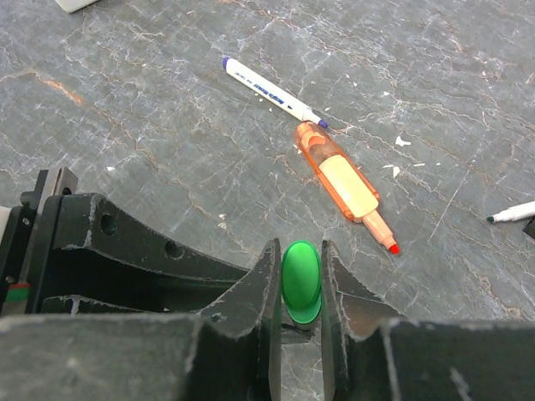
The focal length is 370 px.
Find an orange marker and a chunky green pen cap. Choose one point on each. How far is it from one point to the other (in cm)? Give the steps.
Orange marker: at (355, 196), depth ~ 24.6 cm
Chunky green pen cap: at (300, 261), depth ~ 15.3 cm
Offset across the image ~ 4.6 cm
Depth offset = 24.6 - 15.3 = 9.3 cm
Distance = sqrt(offset across the image**2 + depth offset**2) = sqrt(4.6**2 + 9.3**2) = 10.4 cm
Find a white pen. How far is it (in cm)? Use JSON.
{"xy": [240, 72], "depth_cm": 30.5}
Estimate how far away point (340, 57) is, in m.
0.311
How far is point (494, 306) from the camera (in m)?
0.222
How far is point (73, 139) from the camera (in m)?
0.309
